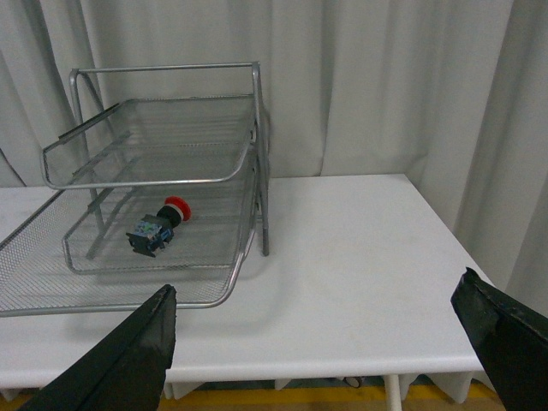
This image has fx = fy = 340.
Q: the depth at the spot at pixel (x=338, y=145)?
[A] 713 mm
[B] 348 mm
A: [A] 713 mm
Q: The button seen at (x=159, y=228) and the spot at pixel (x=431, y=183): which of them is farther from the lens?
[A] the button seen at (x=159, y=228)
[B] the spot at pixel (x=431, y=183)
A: [B] the spot at pixel (x=431, y=183)
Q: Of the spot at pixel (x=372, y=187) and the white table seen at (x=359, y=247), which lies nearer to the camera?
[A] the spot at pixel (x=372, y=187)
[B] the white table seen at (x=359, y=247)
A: [B] the white table seen at (x=359, y=247)
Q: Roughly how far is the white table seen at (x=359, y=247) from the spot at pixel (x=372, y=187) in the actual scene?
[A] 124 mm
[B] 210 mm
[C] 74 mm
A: [B] 210 mm
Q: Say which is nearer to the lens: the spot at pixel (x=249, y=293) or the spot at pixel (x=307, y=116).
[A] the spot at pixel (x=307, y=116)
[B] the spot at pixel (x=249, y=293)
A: [B] the spot at pixel (x=249, y=293)
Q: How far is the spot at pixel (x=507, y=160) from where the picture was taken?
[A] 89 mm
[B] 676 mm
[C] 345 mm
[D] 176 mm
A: [B] 676 mm
